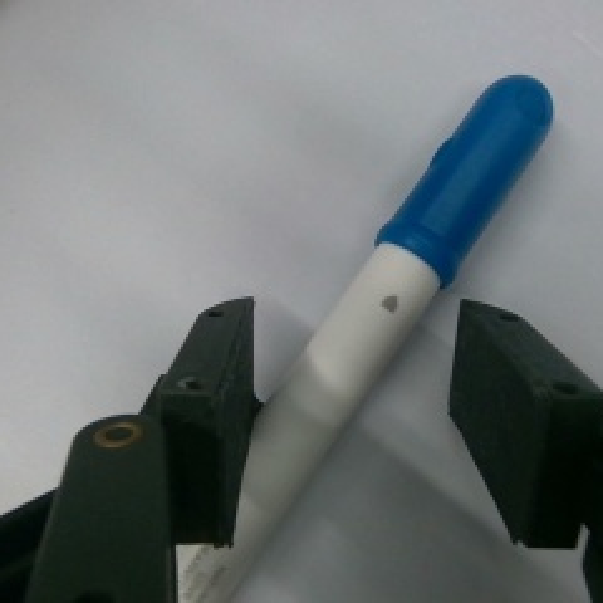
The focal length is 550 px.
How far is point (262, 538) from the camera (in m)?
0.104
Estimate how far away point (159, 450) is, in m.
0.061
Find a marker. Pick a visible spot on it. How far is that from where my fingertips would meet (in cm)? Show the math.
Where the fingertips would meet: at (344, 333), depth ≈ 11.2 cm
Marker: at (428, 234), depth ≈ 10.8 cm
Ahead = object depth − fingertip depth = 10.8 − 11.2 = -0.4 cm
Right of the fingertips ≈ 1.6 cm
Down from the fingertips ≈ -2.0 cm
Total distance = √(ahead² + right² + down²) = √((-0.4)² + 1.6² + (-2.0)²) = 2.6 cm
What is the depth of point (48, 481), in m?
0.113
